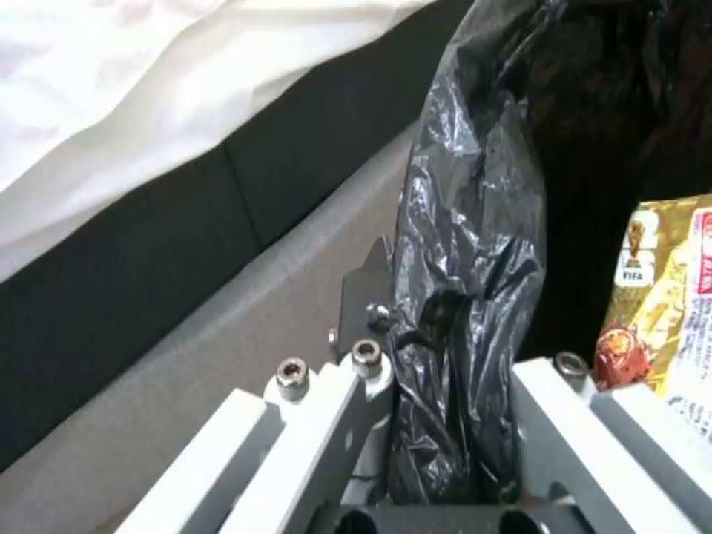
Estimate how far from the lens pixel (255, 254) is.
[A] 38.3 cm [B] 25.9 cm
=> [A]
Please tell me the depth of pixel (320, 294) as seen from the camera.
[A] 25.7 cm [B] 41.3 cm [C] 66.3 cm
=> [B]
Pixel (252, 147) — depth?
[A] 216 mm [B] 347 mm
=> [B]
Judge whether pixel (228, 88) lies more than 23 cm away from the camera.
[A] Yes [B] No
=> [A]
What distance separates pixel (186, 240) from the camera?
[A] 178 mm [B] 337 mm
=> [B]
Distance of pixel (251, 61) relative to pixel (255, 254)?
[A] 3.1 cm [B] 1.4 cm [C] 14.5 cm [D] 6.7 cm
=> [C]
